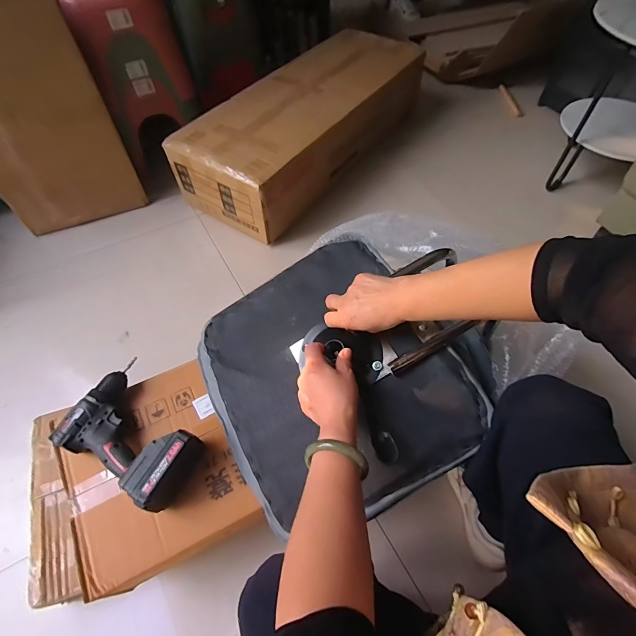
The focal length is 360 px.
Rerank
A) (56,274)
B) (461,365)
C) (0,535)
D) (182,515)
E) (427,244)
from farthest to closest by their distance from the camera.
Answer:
(56,274) → (0,535) → (427,244) → (182,515) → (461,365)

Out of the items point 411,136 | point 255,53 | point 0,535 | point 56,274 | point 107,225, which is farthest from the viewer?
point 411,136

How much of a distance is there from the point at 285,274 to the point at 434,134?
146.1 centimetres

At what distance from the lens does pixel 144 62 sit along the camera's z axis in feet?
3.930

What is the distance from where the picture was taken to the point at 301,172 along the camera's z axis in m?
1.146

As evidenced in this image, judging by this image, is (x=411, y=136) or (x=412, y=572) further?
(x=411, y=136)

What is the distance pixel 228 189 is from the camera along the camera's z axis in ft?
3.688

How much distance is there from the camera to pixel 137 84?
1219mm

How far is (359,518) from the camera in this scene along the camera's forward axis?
1.094 feet

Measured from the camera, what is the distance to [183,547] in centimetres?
54.1

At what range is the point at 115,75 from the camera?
1.174 m

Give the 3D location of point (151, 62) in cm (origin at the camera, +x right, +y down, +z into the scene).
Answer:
(-52.7, -80.2, 120.7)

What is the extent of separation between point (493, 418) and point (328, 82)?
131.0 cm

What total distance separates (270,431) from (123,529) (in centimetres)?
26.4

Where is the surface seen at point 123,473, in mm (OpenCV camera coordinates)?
(-288, 232, 529)

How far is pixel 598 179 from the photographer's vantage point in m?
1.750

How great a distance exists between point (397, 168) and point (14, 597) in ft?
5.859

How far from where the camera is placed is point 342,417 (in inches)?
15.68

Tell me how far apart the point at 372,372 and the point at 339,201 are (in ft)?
3.333

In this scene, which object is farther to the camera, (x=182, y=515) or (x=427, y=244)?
(x=427, y=244)

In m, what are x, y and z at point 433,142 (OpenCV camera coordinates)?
(0.532, -0.804, 1.726)

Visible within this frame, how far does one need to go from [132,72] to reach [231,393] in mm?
1163

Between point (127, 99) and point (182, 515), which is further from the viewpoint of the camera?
point (127, 99)
